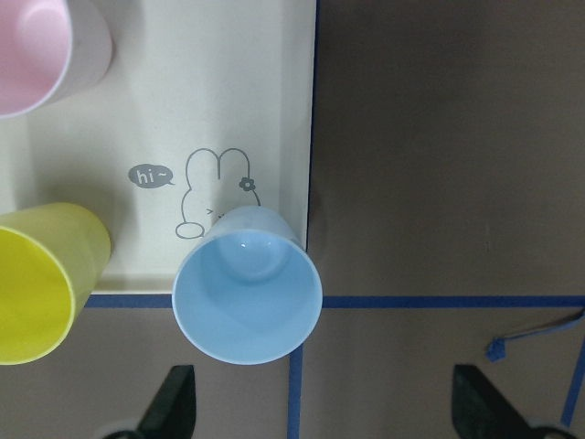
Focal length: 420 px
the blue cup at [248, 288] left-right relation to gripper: left
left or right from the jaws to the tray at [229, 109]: left
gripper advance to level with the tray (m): 0.121
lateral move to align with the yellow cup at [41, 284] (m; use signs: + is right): -0.170
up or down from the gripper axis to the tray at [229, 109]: up
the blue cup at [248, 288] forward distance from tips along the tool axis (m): 0.128
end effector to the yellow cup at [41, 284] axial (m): 0.102
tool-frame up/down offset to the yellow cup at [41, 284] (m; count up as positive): 0.006
